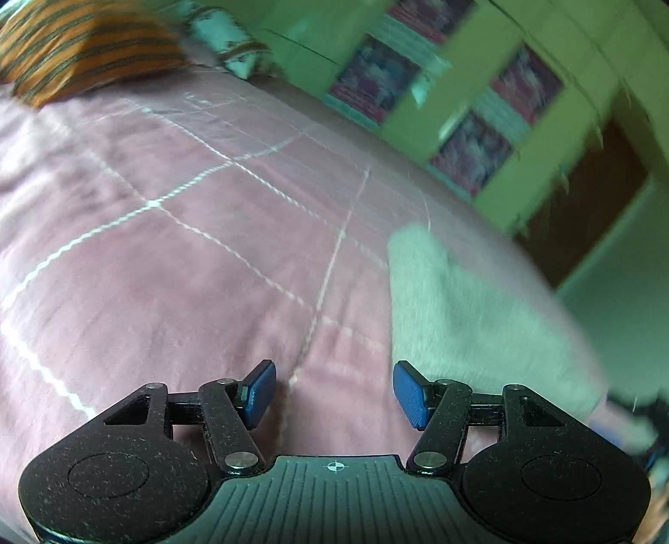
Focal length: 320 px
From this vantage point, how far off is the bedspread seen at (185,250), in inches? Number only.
7.7
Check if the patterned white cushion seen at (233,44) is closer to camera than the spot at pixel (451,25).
Yes.
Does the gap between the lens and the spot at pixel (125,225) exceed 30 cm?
No.
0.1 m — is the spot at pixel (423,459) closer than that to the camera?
Yes.
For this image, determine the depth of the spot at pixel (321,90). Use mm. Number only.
1800
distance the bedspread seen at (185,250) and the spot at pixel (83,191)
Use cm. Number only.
9.9
